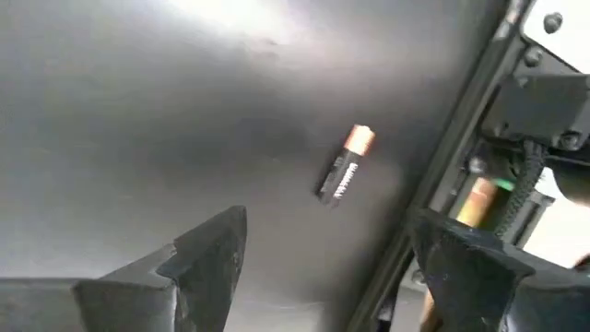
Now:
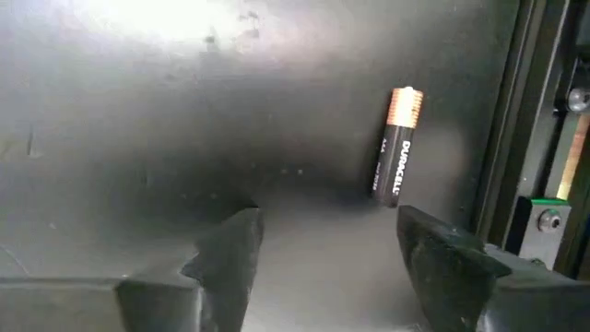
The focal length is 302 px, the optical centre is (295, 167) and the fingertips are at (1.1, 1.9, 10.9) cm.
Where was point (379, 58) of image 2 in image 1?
[351, 100]
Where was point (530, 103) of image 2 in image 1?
[449, 159]
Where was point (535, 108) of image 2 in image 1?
[449, 162]
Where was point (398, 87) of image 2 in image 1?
[358, 124]
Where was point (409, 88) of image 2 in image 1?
[366, 127]
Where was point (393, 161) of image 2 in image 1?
[340, 175]
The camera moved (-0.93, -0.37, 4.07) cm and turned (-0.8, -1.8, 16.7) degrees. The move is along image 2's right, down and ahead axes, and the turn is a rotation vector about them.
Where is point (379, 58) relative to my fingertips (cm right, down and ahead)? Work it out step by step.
In image 1: (351, 100)
Lens distortion: small
Corrected for the turn = (351, 100) rotated by (0.8, 1.8, -16.7) degrees = (338, 80)
Disparity in x = 338 - 379 = -41 px
Pixels from centre = 338 - 295 = 43 px
Depth = (focal length * move right - pixels from centre * move ahead) / disparity = (302 * (-0.93) - 43 * 4.07) / (-41) = (-280.86 - 175.01) / (-41) = -455.87 / (-41) = 11.1 cm
Right of the camera = (x - centre x) * depth / focal length = (379 - 295) * 11.1 / 302 = 3.1 cm
Down from the camera = (y - centre y) * depth / focal length = (58 - 167) * 11.1 / 302 = -4.0 cm
Offset = (right, down, depth) - fingertips = (3.1, -4.0, 11.1) - (1.1, 1.9, 10.9) = (2.0, -5.9, 0.2) cm
Between the fingers? no
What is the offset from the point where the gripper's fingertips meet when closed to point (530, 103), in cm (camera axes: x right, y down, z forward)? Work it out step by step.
In image 1: (449, 159)
Lens distortion: small
Corrected for the turn = (449, 159) rotated by (0.8, 1.8, -16.7) degrees = (452, 109)
Disparity in x = 452 - 530 = -78 px
Pixels from centre = 452 - 295 = 157 px
Depth = (focal length * move right - pixels from centre * move ahead) / disparity = (302 * (-0.93) - 157 * 4.07) / (-78) = (-280.86 - 638.99) / (-78) = -919.85 / (-78) = 11.8 cm
Right of the camera = (x - centre x) * depth / focal length = (530 - 295) * 11.8 / 302 = 9.2 cm
Down from the camera = (y - centre y) * depth / focal length = (103 - 167) * 11.8 / 302 = -2.5 cm
Offset = (right, down, depth) - fingertips = (9.2, -2.5, 11.8) - (1.1, 1.9, 10.9) = (8.1, -4.4, 0.9) cm
Between the fingers? no
